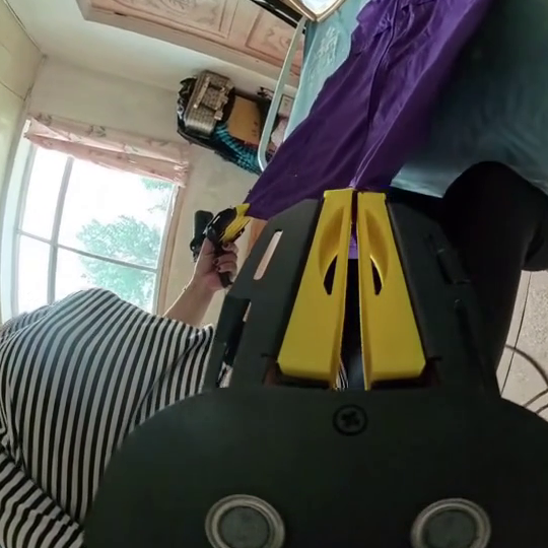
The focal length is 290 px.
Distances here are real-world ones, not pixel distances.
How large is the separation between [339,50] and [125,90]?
11.321 ft

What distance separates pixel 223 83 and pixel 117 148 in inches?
67.21

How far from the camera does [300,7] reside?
1.172 meters

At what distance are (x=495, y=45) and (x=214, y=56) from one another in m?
2.769

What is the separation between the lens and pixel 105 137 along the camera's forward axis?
3.201 m

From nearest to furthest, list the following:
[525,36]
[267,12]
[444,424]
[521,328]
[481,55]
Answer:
[444,424]
[525,36]
[481,55]
[521,328]
[267,12]

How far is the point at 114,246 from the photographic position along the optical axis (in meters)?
3.844

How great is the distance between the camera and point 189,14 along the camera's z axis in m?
1.776

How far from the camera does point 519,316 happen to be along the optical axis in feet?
2.617

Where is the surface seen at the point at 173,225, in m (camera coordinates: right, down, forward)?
(-1.376, -0.585, 3.811)

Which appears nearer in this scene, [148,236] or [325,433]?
[325,433]

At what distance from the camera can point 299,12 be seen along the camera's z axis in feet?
4.387

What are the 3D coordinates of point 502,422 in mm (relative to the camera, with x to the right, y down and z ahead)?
(42, 34, 43)

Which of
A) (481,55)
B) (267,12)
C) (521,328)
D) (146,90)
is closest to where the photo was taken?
(481,55)

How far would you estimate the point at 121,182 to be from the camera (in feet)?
11.854

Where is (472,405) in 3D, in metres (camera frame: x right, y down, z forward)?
(0.037, 0.029, 0.047)

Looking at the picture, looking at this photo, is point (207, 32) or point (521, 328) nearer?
point (521, 328)

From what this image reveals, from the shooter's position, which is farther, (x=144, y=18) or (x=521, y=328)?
(x=144, y=18)

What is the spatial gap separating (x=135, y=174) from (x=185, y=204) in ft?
2.532

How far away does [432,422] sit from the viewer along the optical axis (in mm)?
47

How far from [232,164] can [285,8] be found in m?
2.476

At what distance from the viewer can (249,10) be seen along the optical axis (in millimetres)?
1577

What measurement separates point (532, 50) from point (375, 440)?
21.30 inches
